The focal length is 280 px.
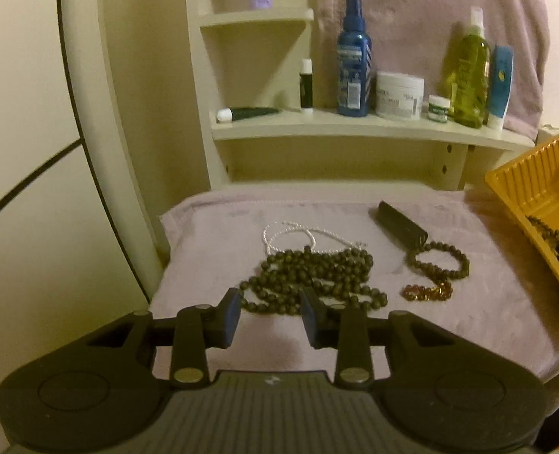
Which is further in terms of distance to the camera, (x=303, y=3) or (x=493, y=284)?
(x=303, y=3)

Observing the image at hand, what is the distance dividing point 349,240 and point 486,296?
0.15 meters

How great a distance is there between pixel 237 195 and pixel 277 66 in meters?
0.18

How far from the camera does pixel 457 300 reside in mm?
202

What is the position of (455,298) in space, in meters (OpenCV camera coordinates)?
(0.152, 0.062, 0.204)

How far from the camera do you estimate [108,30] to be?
283 mm

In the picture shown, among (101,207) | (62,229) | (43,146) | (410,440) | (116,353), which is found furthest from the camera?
(101,207)

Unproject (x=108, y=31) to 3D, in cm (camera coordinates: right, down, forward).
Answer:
(-25.3, -29.1, 28.3)

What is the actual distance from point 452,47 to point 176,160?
0.46m

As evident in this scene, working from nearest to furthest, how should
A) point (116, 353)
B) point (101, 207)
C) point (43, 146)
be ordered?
point (116, 353)
point (43, 146)
point (101, 207)

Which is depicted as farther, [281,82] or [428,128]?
[281,82]

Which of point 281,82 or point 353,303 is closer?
point 353,303

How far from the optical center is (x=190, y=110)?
0.38m

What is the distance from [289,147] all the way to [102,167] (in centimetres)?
28.8

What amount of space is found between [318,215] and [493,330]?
0.22 meters

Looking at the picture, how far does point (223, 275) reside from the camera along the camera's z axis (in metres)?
0.24

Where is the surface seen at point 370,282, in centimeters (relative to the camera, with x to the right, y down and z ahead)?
(7.7, 4.7, 22.7)

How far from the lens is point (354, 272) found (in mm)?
229

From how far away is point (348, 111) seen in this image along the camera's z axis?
309 millimetres

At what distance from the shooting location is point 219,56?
302mm

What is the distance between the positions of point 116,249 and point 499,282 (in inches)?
21.44

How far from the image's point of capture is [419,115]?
30.1 centimetres

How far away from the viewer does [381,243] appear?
0.27 meters
